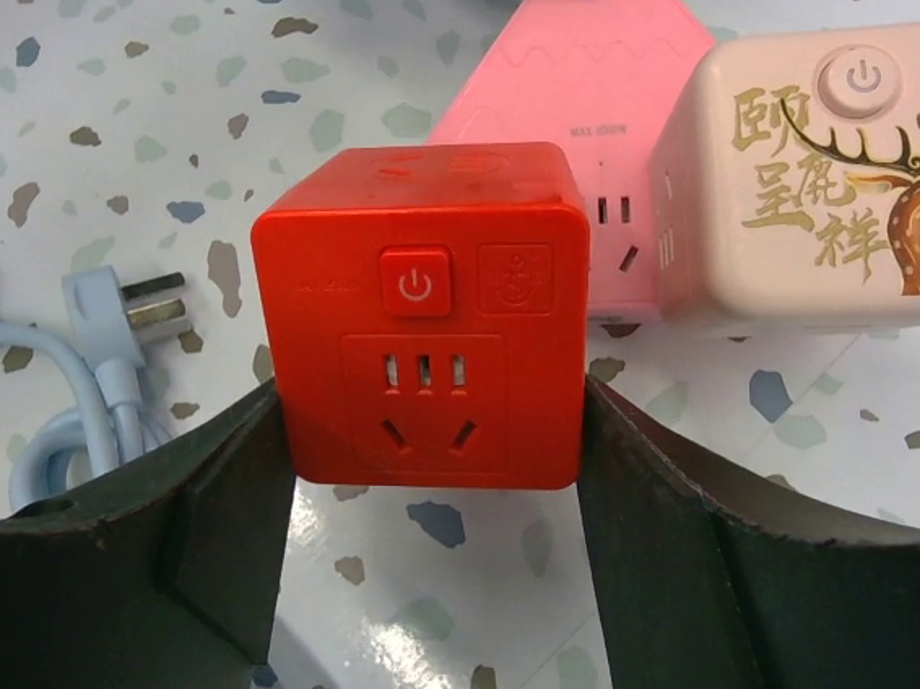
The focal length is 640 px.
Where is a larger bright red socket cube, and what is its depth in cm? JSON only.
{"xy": [423, 270], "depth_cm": 11.2}
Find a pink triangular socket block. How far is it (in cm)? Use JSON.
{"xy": [585, 72], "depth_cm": 18.3}
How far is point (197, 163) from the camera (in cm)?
24.8
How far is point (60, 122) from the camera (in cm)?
26.4
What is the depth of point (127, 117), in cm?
26.0
